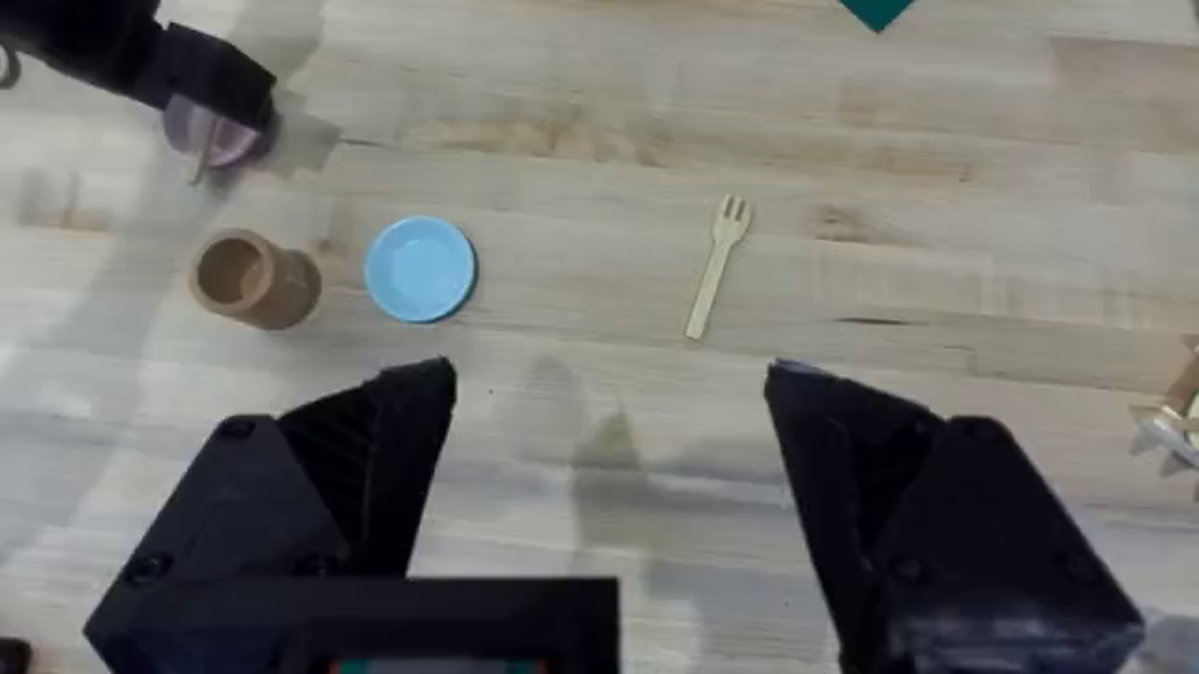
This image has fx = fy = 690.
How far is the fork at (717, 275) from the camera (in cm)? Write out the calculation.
Real size ≈ 10.8 cm
Edges: (702, 336), (738, 196)
Size in the image = √((738 − 702)² + (336 − 196)²) = 145 px
Distance from the camera = focal length × real size / size in the image = 690 × 10.8 / 145 = 51.4 cm
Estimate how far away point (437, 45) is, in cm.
53.7
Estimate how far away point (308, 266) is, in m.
0.49
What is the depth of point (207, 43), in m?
0.41
